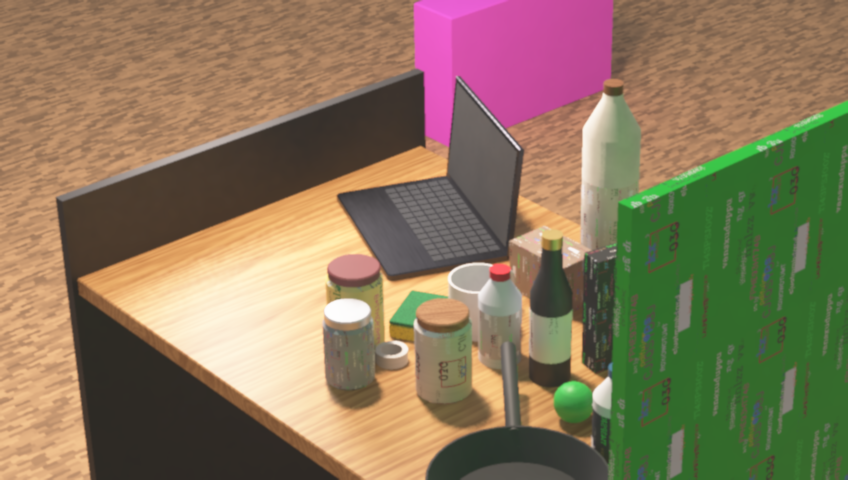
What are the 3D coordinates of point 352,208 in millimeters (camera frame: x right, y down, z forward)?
(-119, -52, 3183)

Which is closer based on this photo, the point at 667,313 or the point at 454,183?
the point at 667,313

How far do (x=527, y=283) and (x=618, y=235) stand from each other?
97.6cm

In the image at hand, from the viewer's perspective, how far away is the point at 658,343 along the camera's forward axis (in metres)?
2.037

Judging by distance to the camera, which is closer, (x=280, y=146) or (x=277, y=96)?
(x=280, y=146)

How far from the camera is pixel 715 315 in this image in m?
2.088

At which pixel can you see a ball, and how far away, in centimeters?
(573, 402), 260.4 centimeters

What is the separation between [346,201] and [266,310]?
0.351 meters

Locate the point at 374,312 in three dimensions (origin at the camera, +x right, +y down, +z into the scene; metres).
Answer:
(-0.071, 0.105, 2.763)

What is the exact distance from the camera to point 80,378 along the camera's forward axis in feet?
10.189

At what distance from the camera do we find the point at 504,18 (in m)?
4.890

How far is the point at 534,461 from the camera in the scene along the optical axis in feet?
8.361

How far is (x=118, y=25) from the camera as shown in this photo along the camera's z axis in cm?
572.6

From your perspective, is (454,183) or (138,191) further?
(454,183)

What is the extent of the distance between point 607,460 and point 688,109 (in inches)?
107.40

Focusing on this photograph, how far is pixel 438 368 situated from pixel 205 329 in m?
0.416

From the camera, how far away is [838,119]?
6.916ft

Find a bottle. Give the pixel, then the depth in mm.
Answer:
(550, 316), 2661 mm

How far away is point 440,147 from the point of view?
4955mm
